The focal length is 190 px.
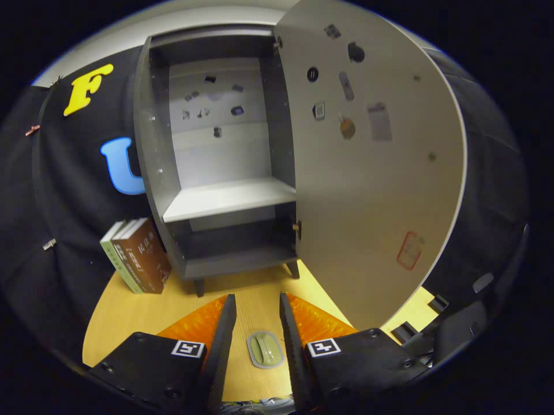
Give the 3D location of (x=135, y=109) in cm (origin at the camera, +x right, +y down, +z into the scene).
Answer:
(-28.3, -24.3, 25.7)

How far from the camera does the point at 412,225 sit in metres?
0.164

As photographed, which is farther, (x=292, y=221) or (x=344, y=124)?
(x=292, y=221)

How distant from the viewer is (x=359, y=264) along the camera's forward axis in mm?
260

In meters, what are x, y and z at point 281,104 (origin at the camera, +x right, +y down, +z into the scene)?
(0.019, -0.328, 0.454)

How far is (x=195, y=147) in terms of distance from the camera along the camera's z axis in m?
0.590

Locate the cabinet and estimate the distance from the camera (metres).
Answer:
(225,173), 0.663 metres

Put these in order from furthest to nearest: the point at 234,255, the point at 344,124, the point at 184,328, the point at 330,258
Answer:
the point at 234,255 > the point at 330,258 > the point at 344,124 > the point at 184,328

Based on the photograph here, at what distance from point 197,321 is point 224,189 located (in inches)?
20.42

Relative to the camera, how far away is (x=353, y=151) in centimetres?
23.4

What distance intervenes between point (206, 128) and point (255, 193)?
1.107 ft

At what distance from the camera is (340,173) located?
10.70 inches

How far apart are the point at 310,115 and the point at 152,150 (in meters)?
0.357

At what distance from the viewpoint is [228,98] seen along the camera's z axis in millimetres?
555

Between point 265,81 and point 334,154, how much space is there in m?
0.492

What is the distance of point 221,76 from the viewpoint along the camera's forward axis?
508 mm

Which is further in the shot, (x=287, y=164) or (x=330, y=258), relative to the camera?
(x=287, y=164)

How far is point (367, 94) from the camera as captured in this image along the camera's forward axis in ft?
0.553

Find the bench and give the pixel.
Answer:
[127, 314]
